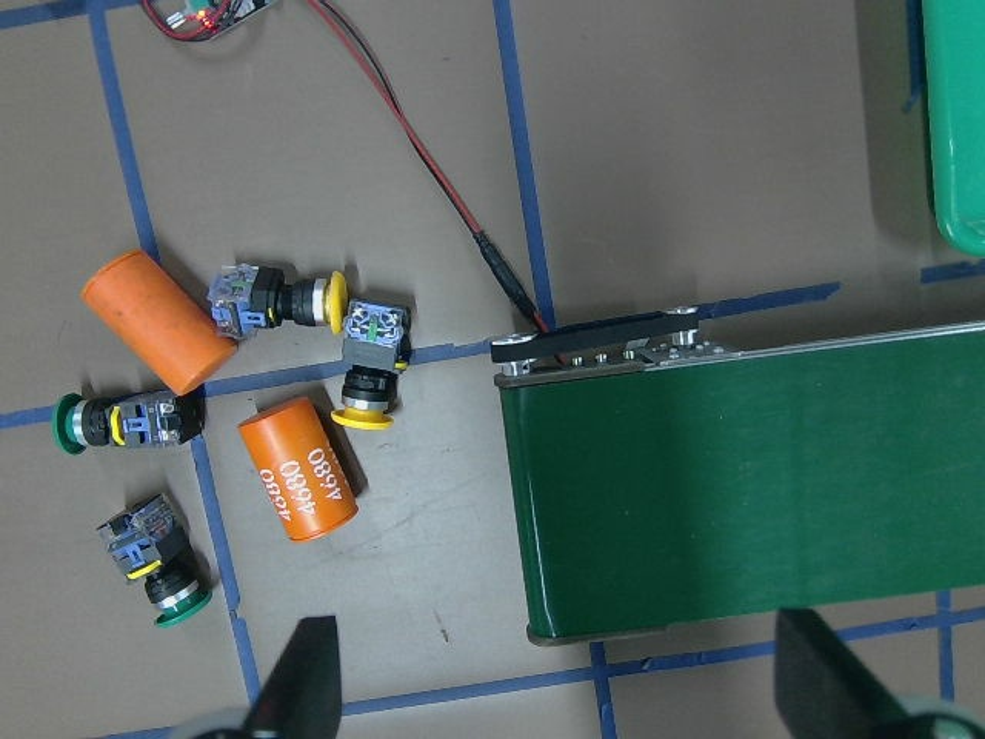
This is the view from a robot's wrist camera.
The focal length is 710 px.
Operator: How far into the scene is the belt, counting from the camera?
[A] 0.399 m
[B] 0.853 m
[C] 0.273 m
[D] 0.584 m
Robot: A
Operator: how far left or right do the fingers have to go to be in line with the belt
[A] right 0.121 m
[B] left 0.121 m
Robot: A
